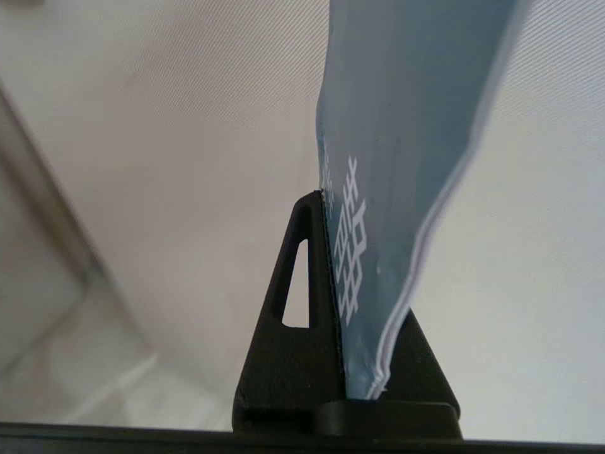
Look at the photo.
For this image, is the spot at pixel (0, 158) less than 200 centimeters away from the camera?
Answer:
yes
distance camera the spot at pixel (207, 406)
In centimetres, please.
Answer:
88.0
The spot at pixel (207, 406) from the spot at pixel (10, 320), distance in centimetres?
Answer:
46.3
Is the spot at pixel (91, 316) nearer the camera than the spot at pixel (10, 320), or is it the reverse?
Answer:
spot at pixel (10, 320)
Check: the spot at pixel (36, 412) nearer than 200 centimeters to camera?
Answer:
yes
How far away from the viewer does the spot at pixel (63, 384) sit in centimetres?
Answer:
90.2
